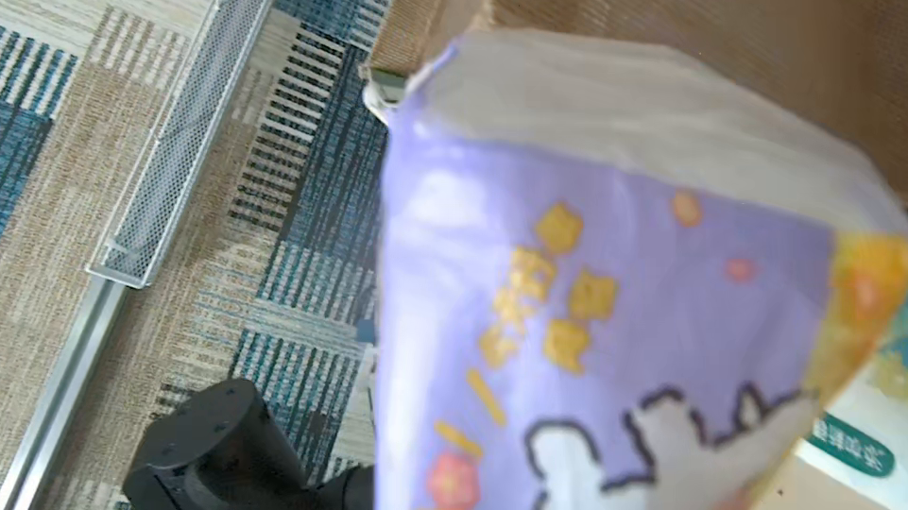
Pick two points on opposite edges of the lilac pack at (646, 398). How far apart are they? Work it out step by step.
True size ≈ 4.4 cm
Opposite edges: (377, 391), (822, 404)
Apparent size = √((822 - 377)² + (404 - 391)²) = 445 px
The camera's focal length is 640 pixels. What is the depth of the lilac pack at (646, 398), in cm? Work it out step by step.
Distance from the camera = focal length · true size / apparent size = 640 · 4.4 / 445 = 6.3 cm
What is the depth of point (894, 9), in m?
0.253
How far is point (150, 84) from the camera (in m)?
0.737
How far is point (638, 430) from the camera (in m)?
0.058
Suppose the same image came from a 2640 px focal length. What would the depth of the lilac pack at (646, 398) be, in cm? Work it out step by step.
Distance from the camera = focal length · true size / apparent size = 2640 · 4.4 / 445 = 26.1 cm
